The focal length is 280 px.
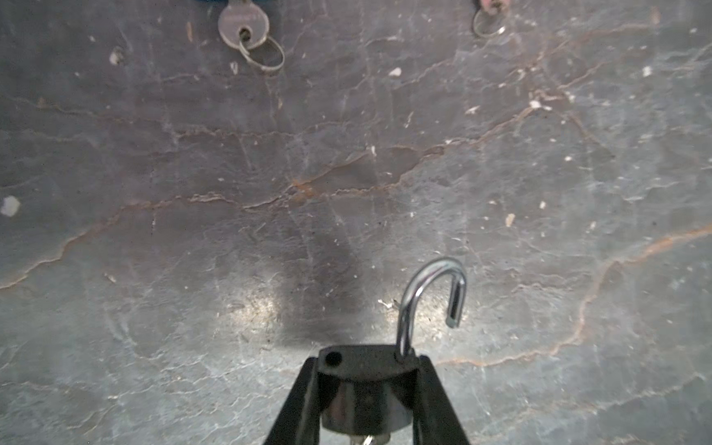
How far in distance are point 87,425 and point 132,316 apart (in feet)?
0.173

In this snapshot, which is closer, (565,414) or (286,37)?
(286,37)

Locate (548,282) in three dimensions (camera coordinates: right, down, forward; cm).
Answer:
(10.4, 3.0, 14.6)

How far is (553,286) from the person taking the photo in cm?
14.6

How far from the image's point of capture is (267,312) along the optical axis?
0.436 feet

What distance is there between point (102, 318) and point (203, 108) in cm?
9.9

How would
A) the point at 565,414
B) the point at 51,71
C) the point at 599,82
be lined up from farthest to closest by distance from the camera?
the point at 565,414 → the point at 599,82 → the point at 51,71

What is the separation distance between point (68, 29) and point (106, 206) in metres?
0.067

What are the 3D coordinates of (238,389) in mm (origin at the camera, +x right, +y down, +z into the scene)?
(-57, 76, 136)

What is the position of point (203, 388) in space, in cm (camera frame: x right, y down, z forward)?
(-7.3, 7.4, 13.5)

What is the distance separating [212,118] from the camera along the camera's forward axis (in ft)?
0.397

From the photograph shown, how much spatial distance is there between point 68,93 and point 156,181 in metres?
0.046

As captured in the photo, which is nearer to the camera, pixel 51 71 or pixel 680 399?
pixel 51 71

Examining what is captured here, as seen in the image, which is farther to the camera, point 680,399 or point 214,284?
point 680,399

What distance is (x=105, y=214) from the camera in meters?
0.122

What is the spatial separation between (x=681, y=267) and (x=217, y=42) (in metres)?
0.267

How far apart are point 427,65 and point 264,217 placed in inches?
3.97

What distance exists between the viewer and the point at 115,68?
11.6 cm

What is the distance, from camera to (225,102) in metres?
0.121

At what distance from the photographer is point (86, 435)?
0.434 feet

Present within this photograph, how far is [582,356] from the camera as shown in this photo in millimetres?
153

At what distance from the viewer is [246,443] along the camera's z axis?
0.459 feet

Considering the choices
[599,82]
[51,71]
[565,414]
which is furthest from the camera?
[565,414]
